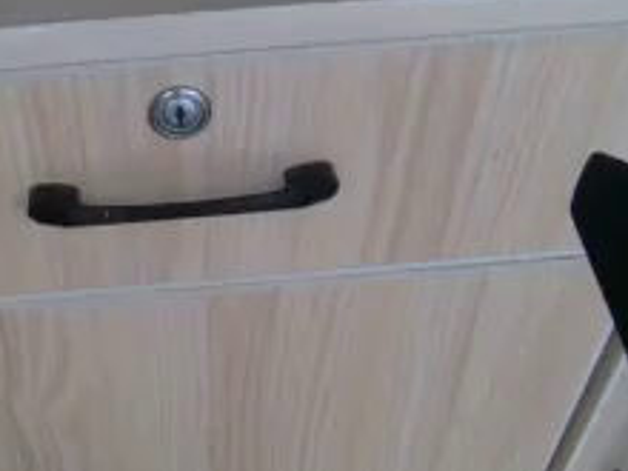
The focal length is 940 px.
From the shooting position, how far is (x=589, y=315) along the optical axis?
496 millimetres

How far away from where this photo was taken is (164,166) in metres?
0.372

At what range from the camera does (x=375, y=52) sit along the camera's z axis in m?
0.347

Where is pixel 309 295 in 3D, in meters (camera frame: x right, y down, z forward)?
(-0.004, 0.029, 0.444)

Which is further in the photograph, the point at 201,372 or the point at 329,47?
the point at 201,372

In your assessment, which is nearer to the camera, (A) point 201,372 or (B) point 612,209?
(B) point 612,209

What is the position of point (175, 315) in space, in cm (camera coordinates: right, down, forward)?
(-6.7, 3.9, 43.9)

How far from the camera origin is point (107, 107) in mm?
341

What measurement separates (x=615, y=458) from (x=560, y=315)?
0.542ft

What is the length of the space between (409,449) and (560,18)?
0.297 m

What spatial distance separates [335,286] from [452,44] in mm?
137

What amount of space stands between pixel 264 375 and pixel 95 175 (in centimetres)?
16.5

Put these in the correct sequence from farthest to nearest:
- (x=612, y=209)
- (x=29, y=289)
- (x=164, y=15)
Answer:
(x=29, y=289), (x=164, y=15), (x=612, y=209)

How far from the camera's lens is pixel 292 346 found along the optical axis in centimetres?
47.3

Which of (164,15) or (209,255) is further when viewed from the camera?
(209,255)

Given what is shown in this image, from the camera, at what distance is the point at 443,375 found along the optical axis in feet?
1.683

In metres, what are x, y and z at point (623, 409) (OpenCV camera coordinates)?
(0.172, 0.100, 0.569)

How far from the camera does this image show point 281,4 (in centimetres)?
34.1

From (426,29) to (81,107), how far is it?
129 millimetres

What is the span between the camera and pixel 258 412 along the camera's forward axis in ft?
1.681

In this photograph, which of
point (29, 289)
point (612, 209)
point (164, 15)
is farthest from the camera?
point (29, 289)

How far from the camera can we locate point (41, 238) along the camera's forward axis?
0.388 m
